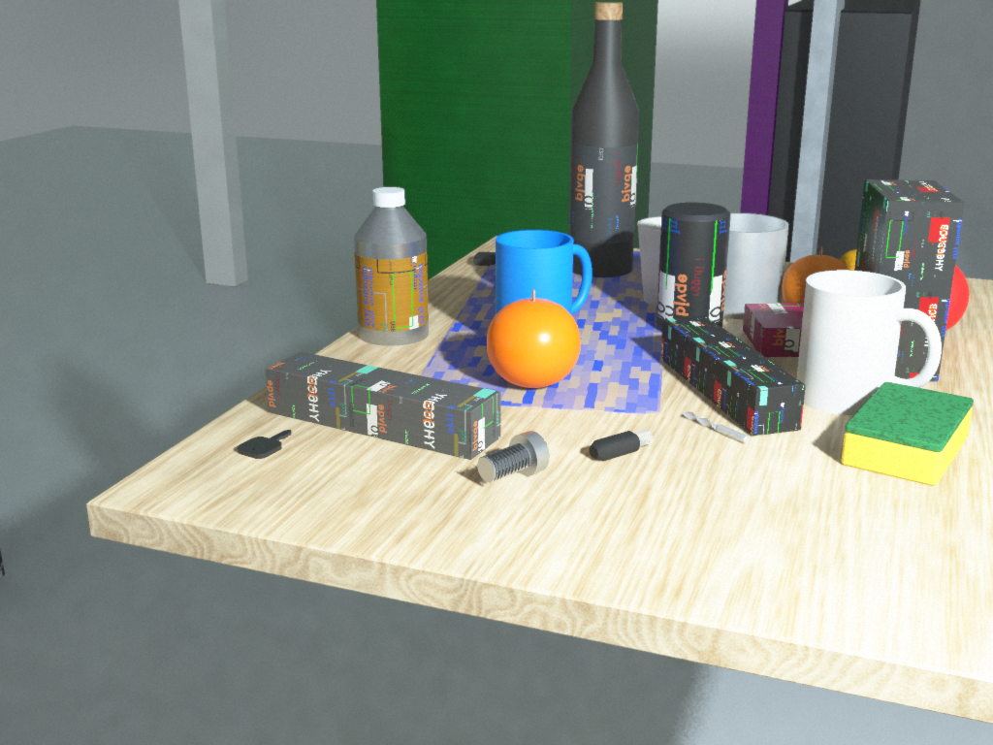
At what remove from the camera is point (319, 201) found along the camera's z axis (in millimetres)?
4843

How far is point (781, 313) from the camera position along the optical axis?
1.094 m

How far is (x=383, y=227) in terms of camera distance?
1.065 m

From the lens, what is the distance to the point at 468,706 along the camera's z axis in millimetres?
1645

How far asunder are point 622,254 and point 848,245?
122.7 cm

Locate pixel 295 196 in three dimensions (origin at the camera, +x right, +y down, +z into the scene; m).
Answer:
(-0.877, -0.767, 4.936)

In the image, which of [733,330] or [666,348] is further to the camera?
[733,330]

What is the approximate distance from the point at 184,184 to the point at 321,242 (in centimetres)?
131.5

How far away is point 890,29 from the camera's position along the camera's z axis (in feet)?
7.248

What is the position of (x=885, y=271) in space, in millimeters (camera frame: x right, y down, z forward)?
(334, -87, 972)

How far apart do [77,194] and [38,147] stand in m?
1.361

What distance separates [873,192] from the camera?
1001 mm

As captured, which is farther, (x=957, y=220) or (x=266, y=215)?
(x=266, y=215)

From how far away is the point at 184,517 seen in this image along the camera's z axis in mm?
770

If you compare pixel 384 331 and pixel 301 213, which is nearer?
pixel 384 331

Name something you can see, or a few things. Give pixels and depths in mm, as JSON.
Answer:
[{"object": "mug", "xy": [855, 339], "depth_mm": 910}, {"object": "key", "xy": [263, 445], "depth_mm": 871}]

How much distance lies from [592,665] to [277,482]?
1.035 meters

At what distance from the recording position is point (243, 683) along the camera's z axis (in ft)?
5.569
